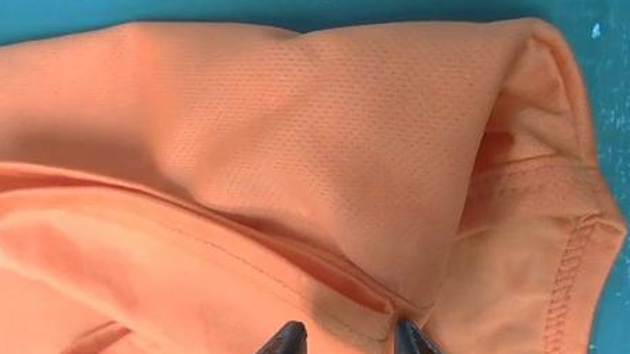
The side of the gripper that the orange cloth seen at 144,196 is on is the left.
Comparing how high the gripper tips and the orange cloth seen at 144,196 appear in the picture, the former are lower.
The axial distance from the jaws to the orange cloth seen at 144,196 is 34 millimeters.
